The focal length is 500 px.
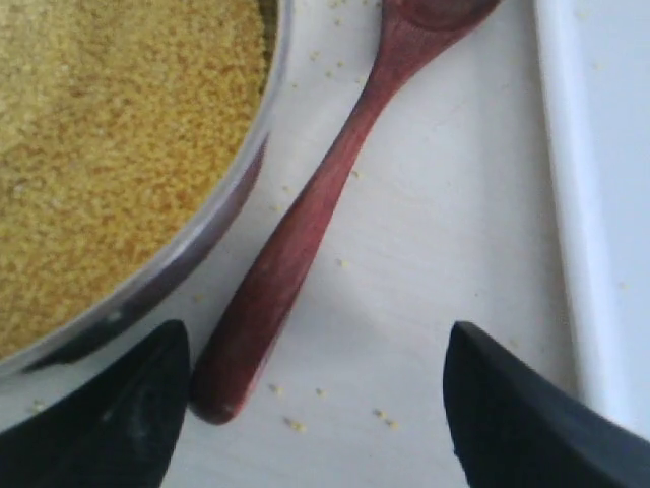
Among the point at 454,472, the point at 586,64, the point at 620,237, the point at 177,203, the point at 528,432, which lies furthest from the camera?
the point at 586,64

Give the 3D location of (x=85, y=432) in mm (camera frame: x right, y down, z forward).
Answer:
(-33, 30, 71)

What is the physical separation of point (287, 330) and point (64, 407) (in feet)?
0.23

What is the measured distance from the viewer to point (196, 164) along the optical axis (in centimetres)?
10.5

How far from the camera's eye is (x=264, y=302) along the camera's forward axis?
0.436ft

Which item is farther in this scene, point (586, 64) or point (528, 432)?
point (586, 64)

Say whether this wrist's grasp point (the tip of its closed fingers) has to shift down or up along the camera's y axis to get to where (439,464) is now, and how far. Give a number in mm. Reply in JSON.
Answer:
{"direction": "down", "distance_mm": 33}

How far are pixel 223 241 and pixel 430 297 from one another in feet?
0.21

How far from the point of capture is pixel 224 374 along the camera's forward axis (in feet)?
0.41

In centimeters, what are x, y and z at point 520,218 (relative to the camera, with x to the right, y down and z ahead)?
(6.3, -0.1, 16.0)

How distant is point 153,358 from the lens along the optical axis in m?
0.09

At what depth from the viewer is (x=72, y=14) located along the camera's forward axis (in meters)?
0.12

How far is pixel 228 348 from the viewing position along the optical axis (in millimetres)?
129

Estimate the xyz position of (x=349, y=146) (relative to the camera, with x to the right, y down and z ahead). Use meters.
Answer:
(0.008, -0.023, 0.152)

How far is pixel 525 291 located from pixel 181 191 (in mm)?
107

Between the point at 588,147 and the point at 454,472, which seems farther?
the point at 588,147

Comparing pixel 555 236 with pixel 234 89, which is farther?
pixel 555 236

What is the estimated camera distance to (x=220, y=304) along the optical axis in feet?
0.46

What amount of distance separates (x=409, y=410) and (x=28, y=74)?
0.411ft

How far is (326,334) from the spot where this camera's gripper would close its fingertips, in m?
0.02

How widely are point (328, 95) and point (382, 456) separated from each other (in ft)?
0.36

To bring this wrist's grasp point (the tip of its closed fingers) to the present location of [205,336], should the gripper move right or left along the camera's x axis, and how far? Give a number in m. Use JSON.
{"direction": "left", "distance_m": 0.031}

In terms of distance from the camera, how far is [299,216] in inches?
5.61

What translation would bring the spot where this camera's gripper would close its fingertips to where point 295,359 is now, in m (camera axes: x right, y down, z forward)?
(-0.007, 0.006, 0.019)

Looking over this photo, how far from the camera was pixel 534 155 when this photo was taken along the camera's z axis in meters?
0.17

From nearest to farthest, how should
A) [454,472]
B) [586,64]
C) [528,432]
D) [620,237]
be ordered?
[528,432] → [454,472] → [620,237] → [586,64]
